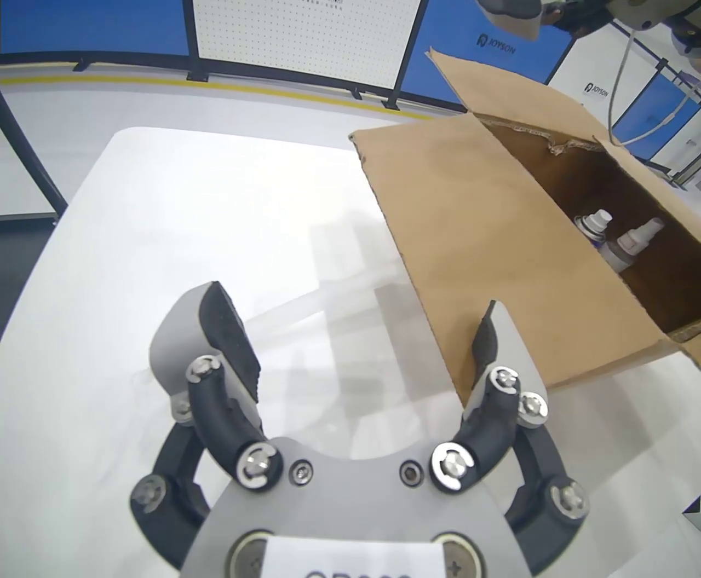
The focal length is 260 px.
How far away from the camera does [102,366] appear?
0.195 metres

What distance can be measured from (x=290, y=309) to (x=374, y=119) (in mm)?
2215

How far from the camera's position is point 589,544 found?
19.7 cm

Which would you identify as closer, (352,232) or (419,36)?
(352,232)

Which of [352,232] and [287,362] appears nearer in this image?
[287,362]

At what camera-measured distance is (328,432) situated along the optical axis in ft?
0.688

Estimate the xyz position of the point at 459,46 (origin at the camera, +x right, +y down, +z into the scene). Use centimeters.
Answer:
(80.3, -192.2, 194.6)

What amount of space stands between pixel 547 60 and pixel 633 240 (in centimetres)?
307.1

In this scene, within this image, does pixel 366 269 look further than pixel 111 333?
Yes

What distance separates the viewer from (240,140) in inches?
15.73

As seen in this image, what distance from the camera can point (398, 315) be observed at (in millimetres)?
290

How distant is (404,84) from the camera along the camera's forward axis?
83.41 inches

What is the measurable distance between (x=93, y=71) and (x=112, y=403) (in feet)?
7.919

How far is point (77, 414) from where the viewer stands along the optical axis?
0.174 meters

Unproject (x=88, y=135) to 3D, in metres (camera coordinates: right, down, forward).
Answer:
(-1.303, -0.744, 1.161)

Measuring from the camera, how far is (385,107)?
7.310ft

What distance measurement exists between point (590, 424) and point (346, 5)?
96.60 inches

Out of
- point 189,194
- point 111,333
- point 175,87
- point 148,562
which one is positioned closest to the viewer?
point 148,562

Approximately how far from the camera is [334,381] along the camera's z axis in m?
0.234

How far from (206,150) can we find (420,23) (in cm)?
233.0

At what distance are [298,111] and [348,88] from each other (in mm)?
584

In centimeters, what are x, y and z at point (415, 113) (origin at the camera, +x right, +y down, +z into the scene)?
(50.6, -154.2, 225.1)

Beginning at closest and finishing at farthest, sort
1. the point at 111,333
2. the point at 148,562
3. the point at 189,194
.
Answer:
the point at 148,562 → the point at 111,333 → the point at 189,194
